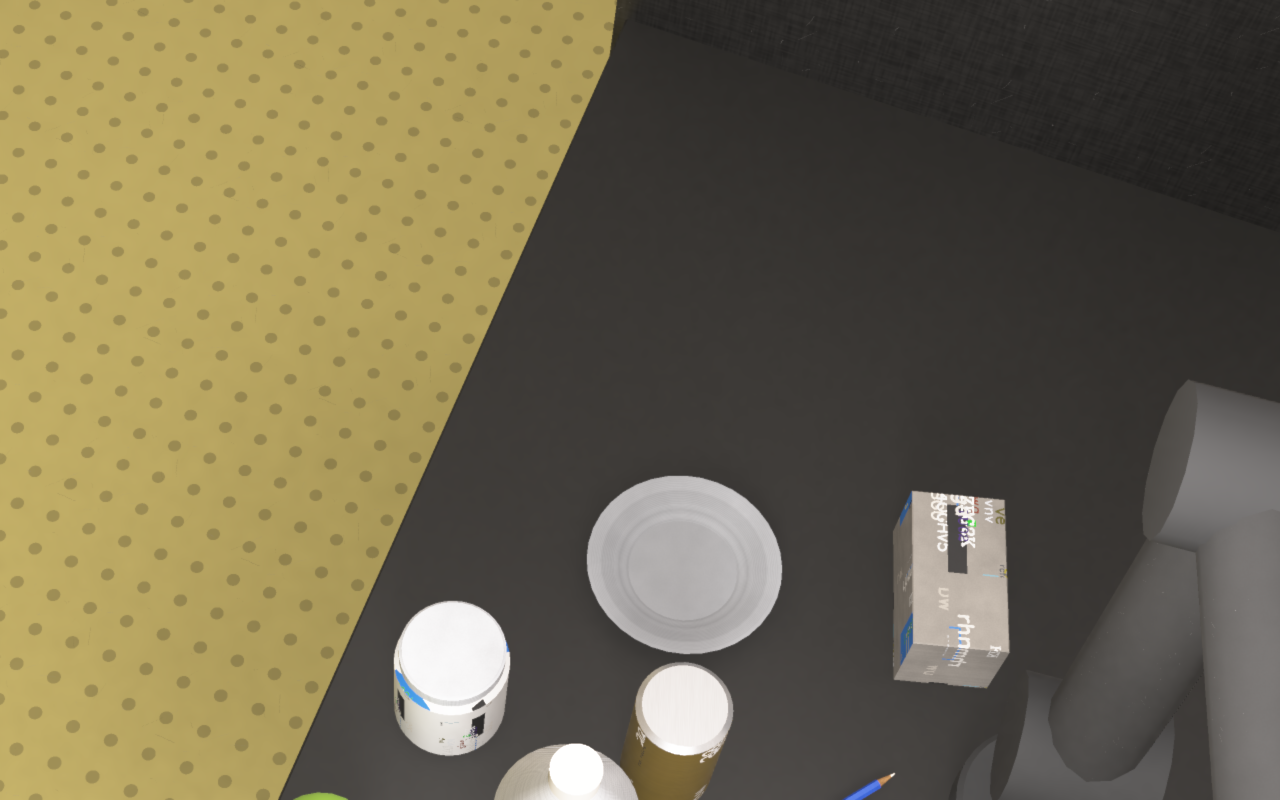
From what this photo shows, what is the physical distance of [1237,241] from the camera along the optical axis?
1796mm

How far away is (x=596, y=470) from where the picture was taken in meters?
1.625

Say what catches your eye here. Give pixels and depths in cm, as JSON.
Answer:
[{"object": "can", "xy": [676, 732], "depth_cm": 139.5}, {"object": "jar", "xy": [451, 678], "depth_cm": 141.6}]

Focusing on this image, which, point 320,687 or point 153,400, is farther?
point 153,400

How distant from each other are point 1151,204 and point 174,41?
4.208 feet

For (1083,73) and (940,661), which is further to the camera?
(1083,73)

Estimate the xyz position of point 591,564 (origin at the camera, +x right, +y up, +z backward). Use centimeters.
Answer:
(-3.6, -12.2, -156.6)

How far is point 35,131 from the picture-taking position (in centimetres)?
247.1

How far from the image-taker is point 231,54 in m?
2.556

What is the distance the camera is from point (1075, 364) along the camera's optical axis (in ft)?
5.634

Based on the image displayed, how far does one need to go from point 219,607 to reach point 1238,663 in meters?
1.349

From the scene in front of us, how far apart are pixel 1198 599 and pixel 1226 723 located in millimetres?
117

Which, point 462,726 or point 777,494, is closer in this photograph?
point 462,726

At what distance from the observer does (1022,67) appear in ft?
5.709

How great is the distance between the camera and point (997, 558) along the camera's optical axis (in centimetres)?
154.2

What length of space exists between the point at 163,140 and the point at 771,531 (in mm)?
1180

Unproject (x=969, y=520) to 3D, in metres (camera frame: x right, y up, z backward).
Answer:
(0.244, -0.089, -1.556)

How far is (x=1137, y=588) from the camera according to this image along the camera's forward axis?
1.215m
